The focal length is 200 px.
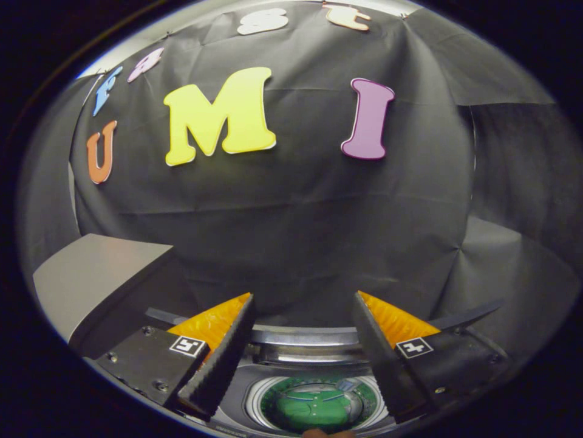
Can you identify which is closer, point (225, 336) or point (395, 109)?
point (225, 336)

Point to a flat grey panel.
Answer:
[97,280]

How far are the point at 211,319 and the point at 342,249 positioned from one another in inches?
23.77

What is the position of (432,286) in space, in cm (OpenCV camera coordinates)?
(49.2, 27.7, 51.6)

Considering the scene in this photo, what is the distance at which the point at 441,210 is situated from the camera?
1.521ft

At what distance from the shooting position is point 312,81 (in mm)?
400

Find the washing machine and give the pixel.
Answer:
(313, 389)

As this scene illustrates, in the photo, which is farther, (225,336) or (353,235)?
(353,235)

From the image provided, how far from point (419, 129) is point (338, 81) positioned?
11.18 inches

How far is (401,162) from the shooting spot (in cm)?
49.2

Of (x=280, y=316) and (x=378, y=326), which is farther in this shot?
(x=280, y=316)

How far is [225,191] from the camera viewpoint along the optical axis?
1.844 feet

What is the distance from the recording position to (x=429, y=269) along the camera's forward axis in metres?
0.526

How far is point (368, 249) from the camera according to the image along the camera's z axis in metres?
0.635

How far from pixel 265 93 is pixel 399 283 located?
0.845 m

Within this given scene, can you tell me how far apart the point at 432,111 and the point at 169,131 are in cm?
81.4

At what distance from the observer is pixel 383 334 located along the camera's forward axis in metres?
0.074

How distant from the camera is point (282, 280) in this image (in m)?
0.727

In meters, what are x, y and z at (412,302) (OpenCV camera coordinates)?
(0.454, 0.369, 0.574)
